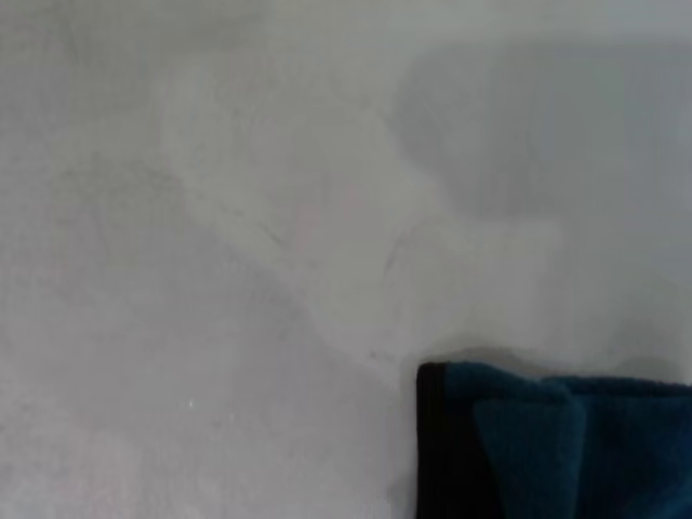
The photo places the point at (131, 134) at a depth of 187 millimetres.
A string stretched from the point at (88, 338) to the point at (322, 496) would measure 81 millimetres.
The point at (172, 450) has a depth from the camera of 186 millimetres.
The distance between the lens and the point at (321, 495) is 194 millimetres.
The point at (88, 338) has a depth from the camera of 183 millimetres.
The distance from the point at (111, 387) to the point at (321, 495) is 68 millimetres.
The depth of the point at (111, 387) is 184 millimetres.
